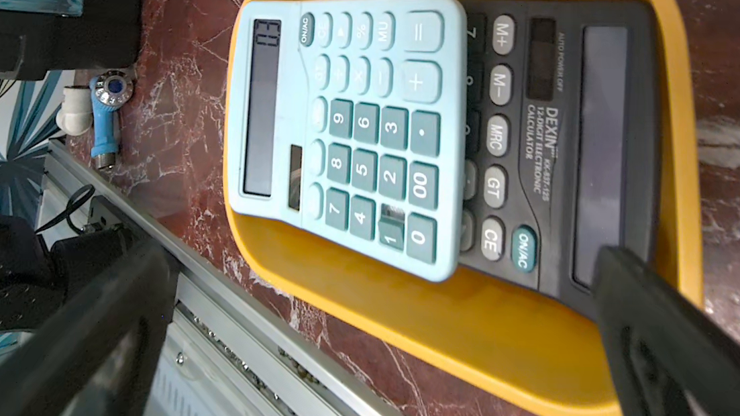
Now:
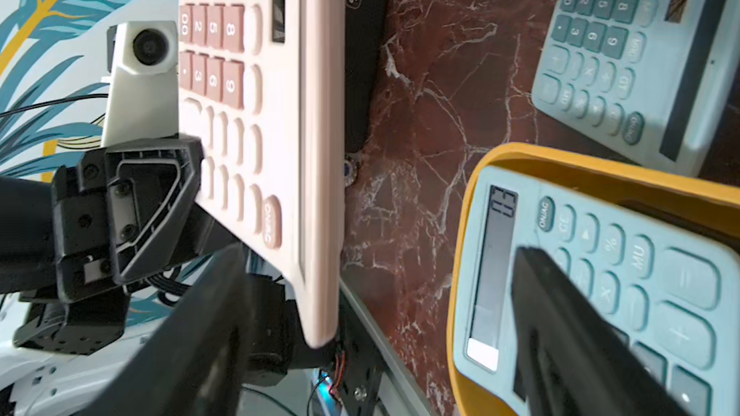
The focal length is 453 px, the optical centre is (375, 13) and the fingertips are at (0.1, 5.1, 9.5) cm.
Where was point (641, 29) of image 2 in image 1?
out of view
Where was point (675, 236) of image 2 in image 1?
[410, 1]
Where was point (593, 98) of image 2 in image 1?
out of view
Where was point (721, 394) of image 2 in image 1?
[447, 117]
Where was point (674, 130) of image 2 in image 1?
out of view
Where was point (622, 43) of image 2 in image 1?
out of view
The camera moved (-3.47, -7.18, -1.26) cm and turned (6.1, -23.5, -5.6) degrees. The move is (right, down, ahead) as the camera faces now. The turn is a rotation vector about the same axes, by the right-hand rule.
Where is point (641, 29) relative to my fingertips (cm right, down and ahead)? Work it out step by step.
Match in image 1: out of view, so can't triangulate
Estimated depth ≈ 27.7 cm
Right of the camera = (x - centre x) × depth / focal length = (641 - 375) × 27.7 / 453 = 16.3 cm
Down from the camera = (y - centre y) × depth / focal length = (29 - 13) × 27.7 / 453 = 1.0 cm
From the fingertips = (right, down, depth) - fingertips = (16.3, 1.0, 27.7) - (0.1, 5.1, 9.5) = (16.2, -4.1, 18.2) cm
Is that point where the fingertips would close? no
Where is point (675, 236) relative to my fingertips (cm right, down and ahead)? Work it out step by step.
Match in image 1: (410, 1)
Lens distortion: small, but non-square pixels can throw off triangulation
Estimated depth ≈ 20.6 cm
Right of the camera ≈ 13.7 cm
Down from the camera ≈ 9.5 cm
From the fingertips = (right, down, depth) - fingertips = (13.7, 9.5, 20.6) - (0.1, 5.1, 9.5) = (13.6, 4.4, 11.1) cm
Is that point where the fingertips would close? no
